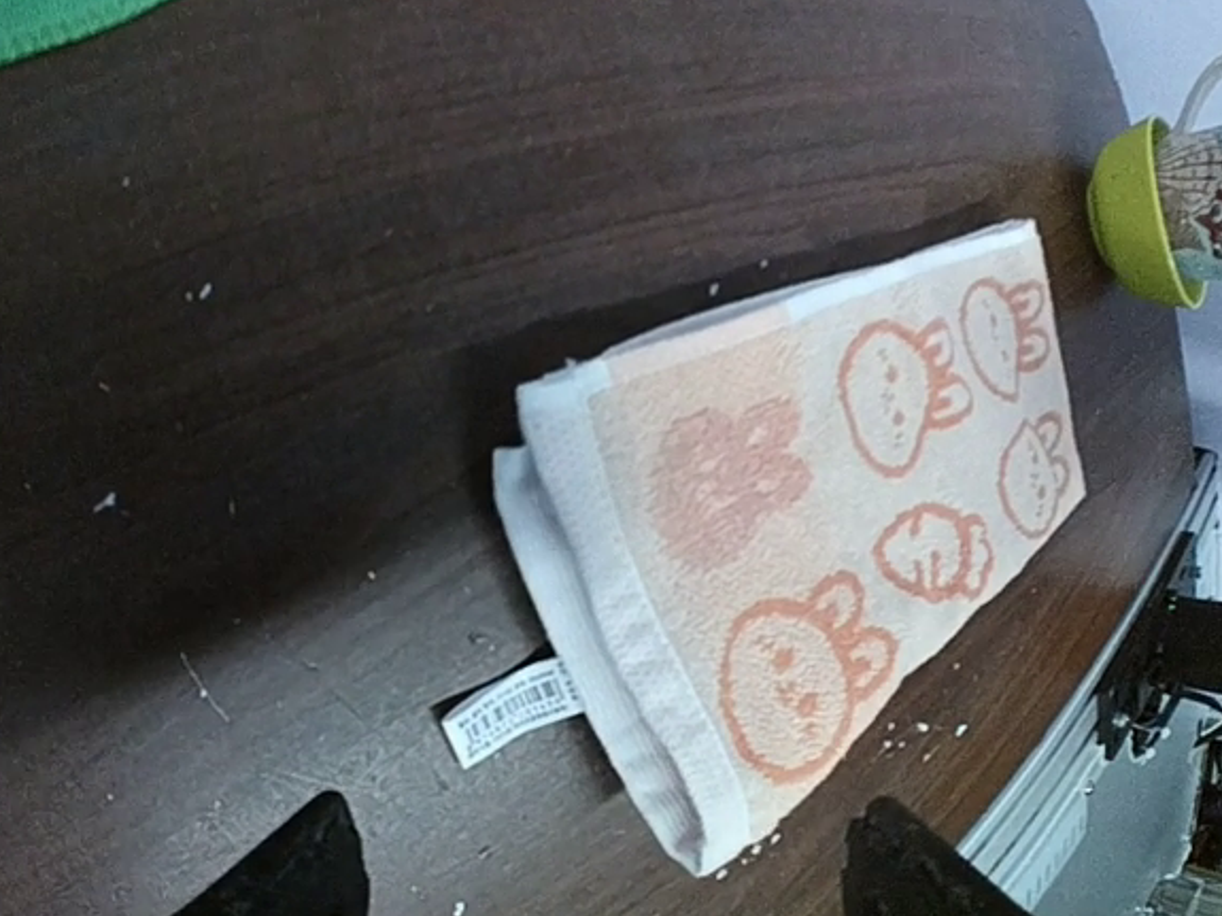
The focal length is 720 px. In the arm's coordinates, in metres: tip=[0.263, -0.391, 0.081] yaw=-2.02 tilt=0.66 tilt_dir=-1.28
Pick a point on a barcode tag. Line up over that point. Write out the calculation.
Barcode tag: pixel (534, 698)
Spot straight below the gripper: (444, 695)
Gap right in the picture ≈ 0.022 m
Gap up in the picture ≈ -0.003 m
Picture right, in the arm's axes = (cos(yaw), sin(yaw)) = (cos(-2.02), sin(-2.02)) = (-0.434, -0.901)
Picture up, in the arm's axes = (-sin(yaw), cos(yaw)) = (0.901, -0.434)
Move = gap right × picture right + gap up × picture up = 0.022 × (-0.434, -0.901) + (-0.003) × (0.901, -0.434) = (-0.012, -0.019) m
Target = tip + move = (0.263, -0.391) + (-0.012, -0.019) = (0.251, -0.410) m
Length of the move = √((-0.012)² + (-0.019)²) = 0.022 m
Lined up before the move (within 0.02 m)? 0.022 ≥ 0.02, so no
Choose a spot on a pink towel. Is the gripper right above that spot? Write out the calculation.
Pink towel: pixel (761, 502)
Spot straight below the gripper: (444, 695)
Gap right in the picture ≈ 0.080 m
Gap up in the picture ≈ 0.045 m
Picture right, in the arm's axes = (cos(yaw), sin(yaw)) = (cos(-2.02), sin(-2.02)) = (-0.434, -0.901)
Picture up, in the arm's axes = (-sin(yaw), cos(yaw)) = (0.901, -0.434)
Move = gap right × picture right + gap up × picture up = 0.080 × (-0.434, -0.901) + 0.045 × (0.901, -0.434) = (0.006, -0.092) m
Target = tip + move = (0.263, -0.391) + (0.006, -0.092) = (0.269, -0.483) m
Length of the move = √(0.006² + (-0.092)²) = 0.092 m
Lined up (within 0.02 m)? 0.092 ≥ 0.02, so no
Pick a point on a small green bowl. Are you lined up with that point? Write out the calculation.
Small green bowl: pixel (1121, 198)
Spot straight below the gripper: (444, 695)
Gap right in the picture ≈ 0.333 m
Gap up in the picture ≈ 0.196 m
Picture right, in the arm's axes = (cos(yaw), sin(yaw)) = (cos(-2.02), sin(-2.02)) = (-0.434, -0.901)
Picture up, in the arm's axes = (-sin(yaw), cos(yaw)) = (0.901, -0.434)
Move = gap right × picture right + gap up × picture up = 0.333 × (-0.434, -0.901) + 0.196 × (0.901, -0.434) = (0.032, -0.385) m
Target = tip + move = (0.263, -0.391) + (0.032, -0.385) = (0.295, -0.776) m
Length of the move = √(0.032² + (-0.385)²) = 0.386 m
Lined up (within 0.02 m)? 0.386 ≥ 0.02, so no
